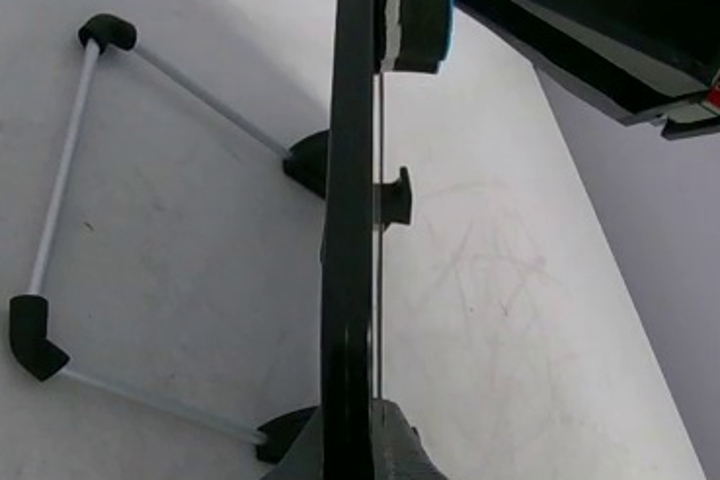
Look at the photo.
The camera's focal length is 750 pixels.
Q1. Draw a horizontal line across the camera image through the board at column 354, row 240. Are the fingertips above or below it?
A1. below

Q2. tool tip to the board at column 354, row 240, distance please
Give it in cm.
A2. approximately 5.9 centimetres

